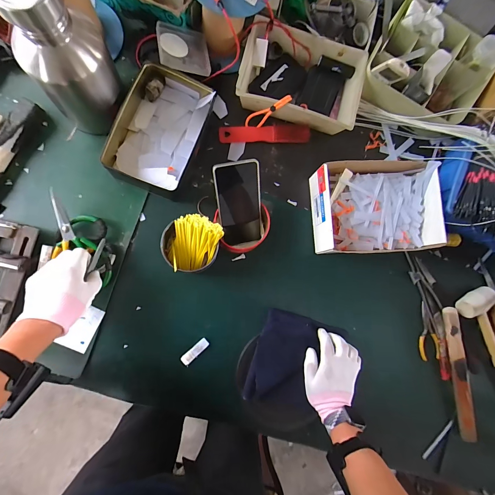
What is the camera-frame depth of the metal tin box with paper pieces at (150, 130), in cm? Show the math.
Opposite edges: (182, 73), (137, 186)
True size across the view: about 23.0 cm
Size in pixels = sqrt((182 - 137)^2 + (186 - 73)^2) = 122 px
Focal length: about 280 px
Depth = focal length * true size / size in pixels = 280 * 23.0 / 122 = 52.8 cm
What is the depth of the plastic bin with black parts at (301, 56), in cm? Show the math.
Opposite edges: (241, 58), (360, 95)
True size across the view: about 26.0 cm
Size in pixels = sqrt((360 - 241)^2 + (95 - 58)^2) = 125 px
Depth = focal length * true size / size in pixels = 280 * 26.0 / 125 = 58.2 cm
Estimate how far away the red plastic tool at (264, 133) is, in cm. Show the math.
Opposite edges: (218, 133), (310, 133)
True size across the view: about 19.2 cm
Size in pixels = 310 - 218 = 92 px
Depth = focal length * true size / size in pixels = 280 * 19.2 / 92 = 58.4 cm
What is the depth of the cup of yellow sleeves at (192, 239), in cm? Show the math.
Opposite edges: (161, 236), (223, 236)
True size across the view: about 11.4 cm
Size in pixels = 223 - 161 = 62 px
Depth = focal length * true size / size in pixels = 280 * 11.4 / 62 = 51.5 cm
